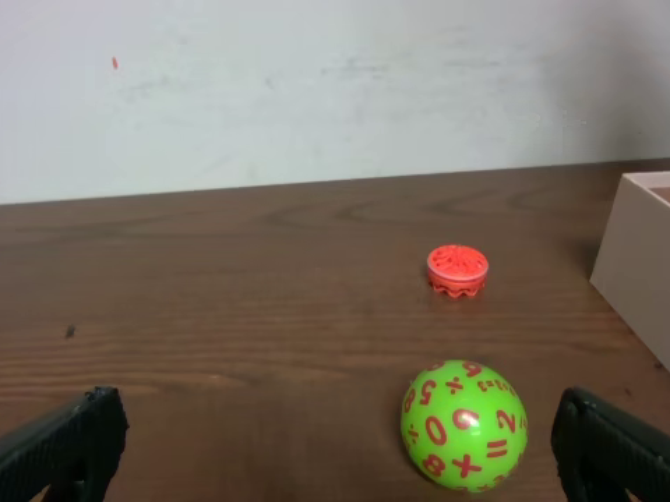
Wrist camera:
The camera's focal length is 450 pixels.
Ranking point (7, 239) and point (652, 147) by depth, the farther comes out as point (652, 147).
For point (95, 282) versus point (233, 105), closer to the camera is point (95, 282).
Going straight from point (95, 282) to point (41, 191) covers 245 mm.
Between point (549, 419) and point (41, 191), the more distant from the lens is point (41, 191).
